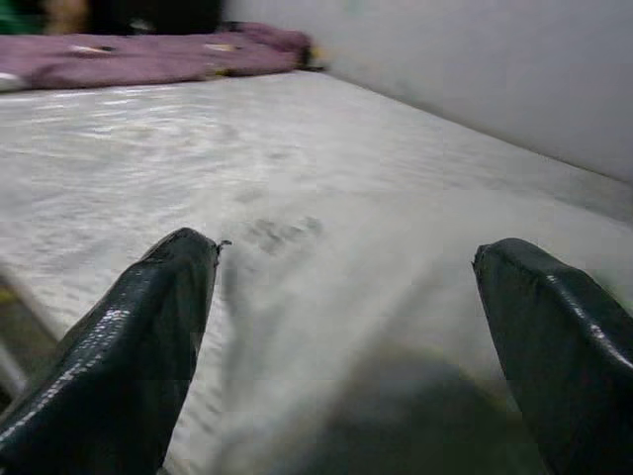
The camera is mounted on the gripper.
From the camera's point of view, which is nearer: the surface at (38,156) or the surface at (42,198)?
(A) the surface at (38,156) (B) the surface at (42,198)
B
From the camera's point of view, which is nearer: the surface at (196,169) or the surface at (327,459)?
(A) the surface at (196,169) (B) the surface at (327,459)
B
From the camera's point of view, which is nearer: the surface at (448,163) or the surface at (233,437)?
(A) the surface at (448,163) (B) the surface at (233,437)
B
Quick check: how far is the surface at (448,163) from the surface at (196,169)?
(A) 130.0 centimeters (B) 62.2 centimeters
B
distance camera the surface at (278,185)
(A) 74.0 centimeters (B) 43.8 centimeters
A
